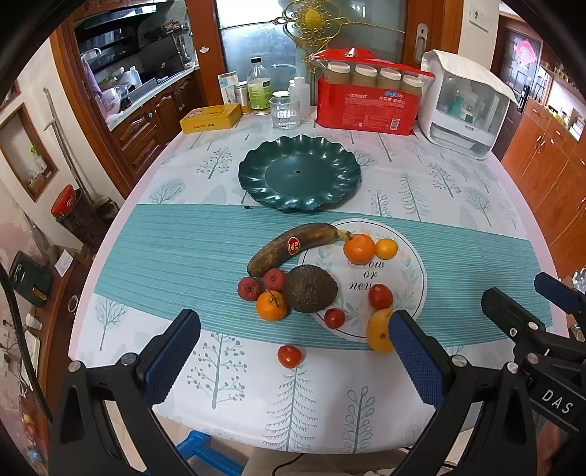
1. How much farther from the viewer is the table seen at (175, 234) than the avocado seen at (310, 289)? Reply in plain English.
Measured from the camera, the table seen at (175, 234) sits behind the avocado seen at (310, 289) by 11.8 centimetres.
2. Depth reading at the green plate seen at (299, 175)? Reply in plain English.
The green plate seen at (299, 175) appears at a camera distance of 43.7 centimetres.
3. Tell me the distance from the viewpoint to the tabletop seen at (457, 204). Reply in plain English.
The tabletop seen at (457, 204) lies at roughly 39.7 centimetres from the camera.
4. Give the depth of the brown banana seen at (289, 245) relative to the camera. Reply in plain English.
The image puts the brown banana seen at (289, 245) at a depth of 32.0 centimetres.
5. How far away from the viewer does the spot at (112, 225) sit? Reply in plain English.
Measured from the camera, the spot at (112, 225) is 41.1 centimetres away.
